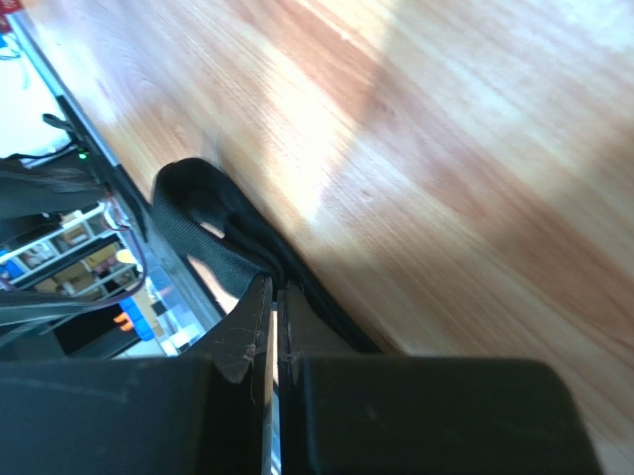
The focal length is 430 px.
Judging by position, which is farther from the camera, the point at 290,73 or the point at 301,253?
the point at 301,253

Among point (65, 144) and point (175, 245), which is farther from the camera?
point (65, 144)

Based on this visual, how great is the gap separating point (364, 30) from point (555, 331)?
5.8 centimetres

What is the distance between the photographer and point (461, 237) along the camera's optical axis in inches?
3.05

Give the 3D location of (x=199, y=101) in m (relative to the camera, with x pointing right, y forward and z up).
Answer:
(-0.041, 0.145, 0.048)

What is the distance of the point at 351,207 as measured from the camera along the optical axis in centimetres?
10.2

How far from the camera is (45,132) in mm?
522

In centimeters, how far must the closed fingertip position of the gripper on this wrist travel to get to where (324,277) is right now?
2.1

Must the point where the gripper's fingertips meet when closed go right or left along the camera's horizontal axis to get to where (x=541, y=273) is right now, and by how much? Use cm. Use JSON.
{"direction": "right", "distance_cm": 4.8}

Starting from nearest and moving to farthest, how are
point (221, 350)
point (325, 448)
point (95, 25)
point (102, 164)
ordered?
1. point (325, 448)
2. point (221, 350)
3. point (95, 25)
4. point (102, 164)

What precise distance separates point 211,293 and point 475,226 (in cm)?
30.5

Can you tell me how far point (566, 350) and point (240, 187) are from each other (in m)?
0.11

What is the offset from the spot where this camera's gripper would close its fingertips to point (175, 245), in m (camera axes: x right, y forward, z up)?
(-0.043, 0.019, 0.014)

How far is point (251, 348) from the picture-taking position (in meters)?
0.08

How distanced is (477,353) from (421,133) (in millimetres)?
49

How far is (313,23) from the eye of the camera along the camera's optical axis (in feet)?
0.26

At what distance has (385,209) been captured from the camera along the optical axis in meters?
0.09

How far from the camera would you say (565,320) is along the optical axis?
69 mm

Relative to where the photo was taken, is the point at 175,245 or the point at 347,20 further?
the point at 175,245

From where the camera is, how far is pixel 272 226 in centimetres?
14.9

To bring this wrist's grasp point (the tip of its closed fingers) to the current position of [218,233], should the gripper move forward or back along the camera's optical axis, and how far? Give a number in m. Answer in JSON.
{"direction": "forward", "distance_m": 0.022}

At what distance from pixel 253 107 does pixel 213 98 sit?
0.084 feet

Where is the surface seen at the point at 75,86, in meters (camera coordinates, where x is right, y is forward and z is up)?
(-0.223, 0.373, 0.140)

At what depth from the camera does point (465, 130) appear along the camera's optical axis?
0.07 metres

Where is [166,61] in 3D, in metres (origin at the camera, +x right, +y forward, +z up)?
(-0.055, 0.150, 0.064)

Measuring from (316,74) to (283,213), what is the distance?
5.7 cm

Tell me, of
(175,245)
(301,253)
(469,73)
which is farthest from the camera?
(175,245)
